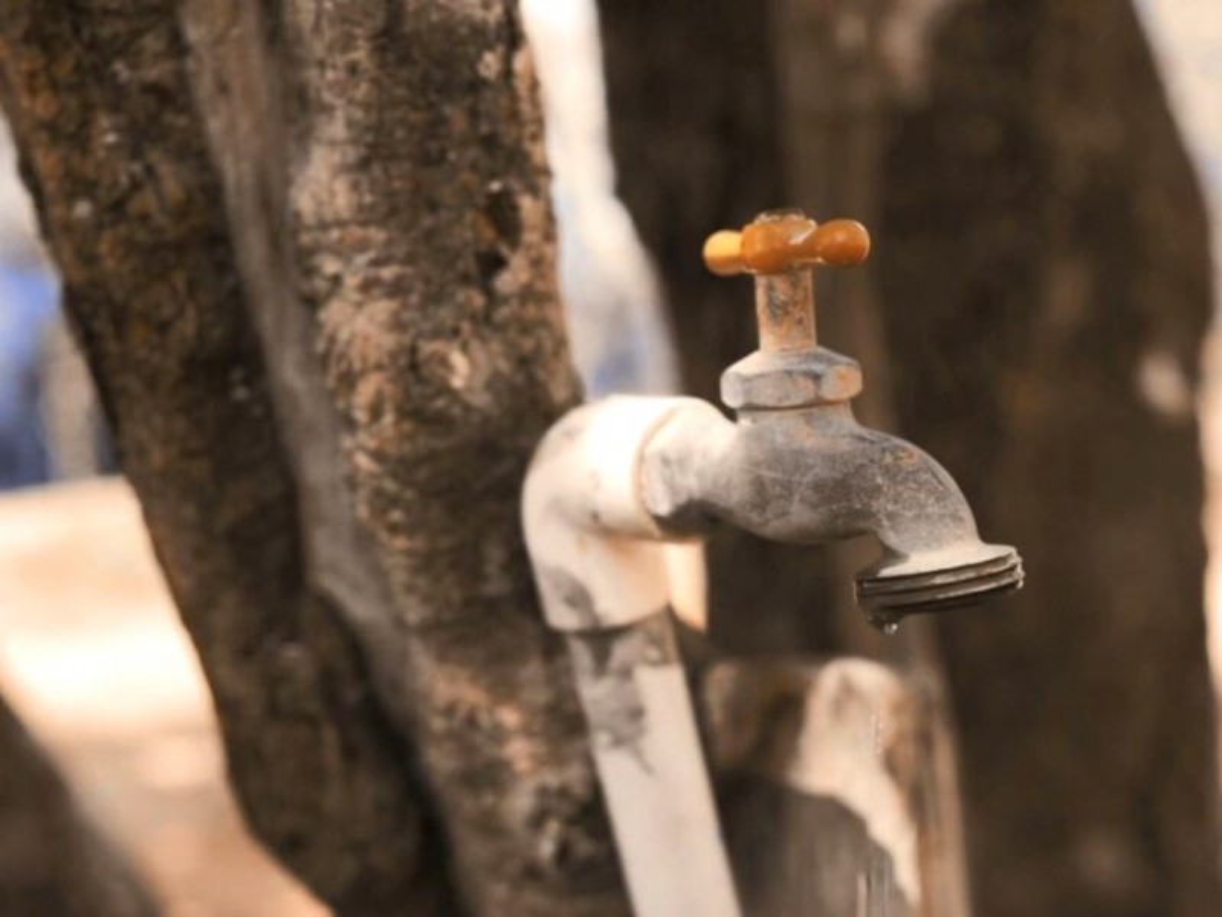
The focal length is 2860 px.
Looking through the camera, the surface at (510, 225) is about 23.7 in away.
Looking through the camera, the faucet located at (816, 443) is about 20.8 in away.
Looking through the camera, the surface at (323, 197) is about 23.1 in away.
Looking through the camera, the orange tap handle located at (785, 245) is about 20.6 in away.
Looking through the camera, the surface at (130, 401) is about 24.7 in away.
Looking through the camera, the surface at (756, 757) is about 25.4 in away.
